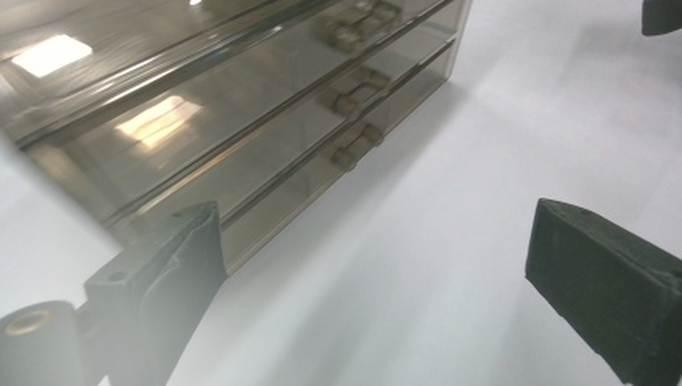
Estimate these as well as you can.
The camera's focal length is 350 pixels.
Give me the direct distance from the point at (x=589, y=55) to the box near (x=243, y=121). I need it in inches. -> 12.3
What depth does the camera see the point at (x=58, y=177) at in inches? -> 3.4
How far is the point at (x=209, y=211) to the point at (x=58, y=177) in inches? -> 1.5
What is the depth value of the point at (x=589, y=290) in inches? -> 2.7
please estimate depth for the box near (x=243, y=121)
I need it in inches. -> 4.9
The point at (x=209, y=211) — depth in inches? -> 3.5
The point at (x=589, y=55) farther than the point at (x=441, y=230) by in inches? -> 4.2
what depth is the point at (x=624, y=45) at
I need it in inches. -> 12.0
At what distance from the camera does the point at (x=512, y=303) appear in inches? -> 6.4
